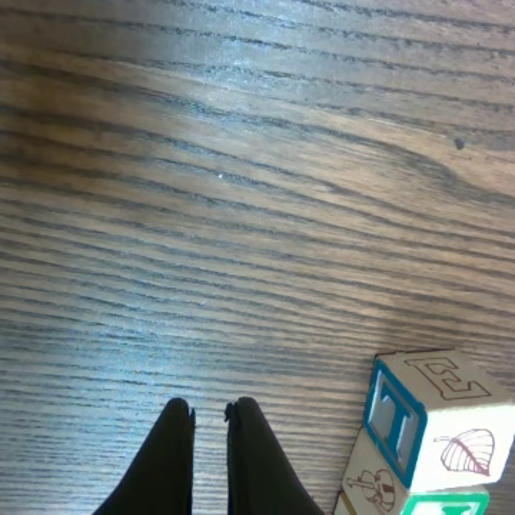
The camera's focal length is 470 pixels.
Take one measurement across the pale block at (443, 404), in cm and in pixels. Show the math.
True span ~ 4.2 cm
Endpoints: (443, 351), (443, 488)
Span in the image = 488 - 351 = 137 px
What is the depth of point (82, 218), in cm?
12.1
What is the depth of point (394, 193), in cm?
13.3
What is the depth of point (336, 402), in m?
0.158
